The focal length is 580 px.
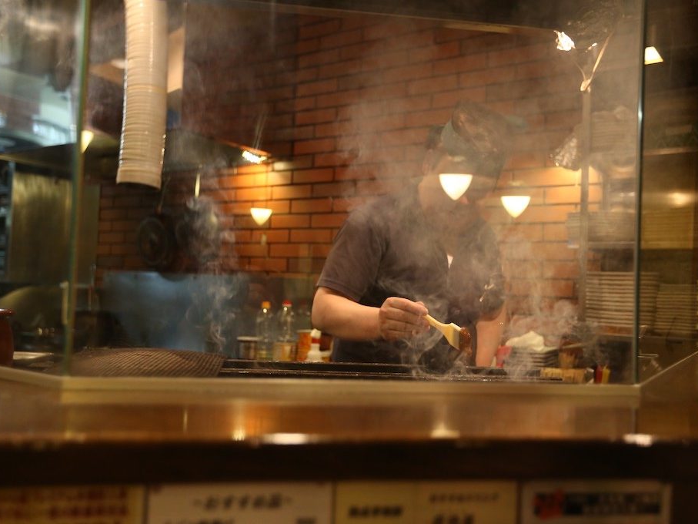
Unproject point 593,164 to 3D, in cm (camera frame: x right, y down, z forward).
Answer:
(73, -29, 171)

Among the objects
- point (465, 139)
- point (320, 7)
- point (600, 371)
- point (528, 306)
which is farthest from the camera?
point (528, 306)

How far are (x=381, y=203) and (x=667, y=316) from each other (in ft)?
3.13

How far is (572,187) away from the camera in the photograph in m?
2.88

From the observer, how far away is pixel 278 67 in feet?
13.0

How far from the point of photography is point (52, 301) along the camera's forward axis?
4087 millimetres

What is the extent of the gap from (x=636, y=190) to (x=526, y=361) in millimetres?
801

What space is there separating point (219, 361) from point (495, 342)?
1.30 m

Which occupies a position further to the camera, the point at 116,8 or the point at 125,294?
the point at 125,294

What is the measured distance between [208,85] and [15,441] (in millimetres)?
3854

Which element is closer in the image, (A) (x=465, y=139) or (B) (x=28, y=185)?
(A) (x=465, y=139)

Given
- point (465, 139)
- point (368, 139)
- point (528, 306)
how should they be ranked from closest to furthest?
point (465, 139) → point (528, 306) → point (368, 139)

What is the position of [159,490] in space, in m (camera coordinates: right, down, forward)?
(-0.21, 0.25, 0.63)

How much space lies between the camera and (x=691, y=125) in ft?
6.40

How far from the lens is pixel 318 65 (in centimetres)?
380

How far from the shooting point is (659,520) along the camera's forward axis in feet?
2.33

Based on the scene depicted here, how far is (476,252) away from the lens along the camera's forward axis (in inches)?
84.0

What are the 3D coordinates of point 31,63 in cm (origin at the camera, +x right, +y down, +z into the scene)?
(-216, -135, 393)

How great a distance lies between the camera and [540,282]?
8.64ft

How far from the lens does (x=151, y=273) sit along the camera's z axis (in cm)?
405

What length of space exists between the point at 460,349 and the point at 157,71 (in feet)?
3.24

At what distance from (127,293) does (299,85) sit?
6.23ft

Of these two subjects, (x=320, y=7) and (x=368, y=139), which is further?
(x=368, y=139)
